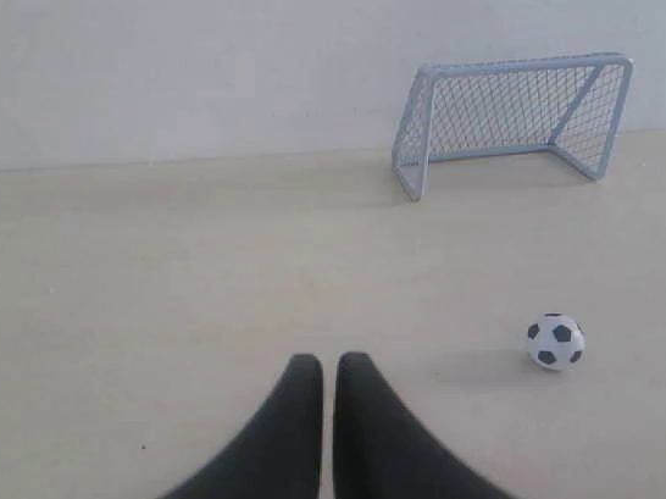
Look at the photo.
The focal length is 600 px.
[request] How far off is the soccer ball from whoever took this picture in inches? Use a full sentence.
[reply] Relative to the camera, the soccer ball sits at a depth of 15 in.
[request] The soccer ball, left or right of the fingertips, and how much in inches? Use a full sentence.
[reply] Measured sideways from the fingers, the position of the soccer ball is 5 in right.
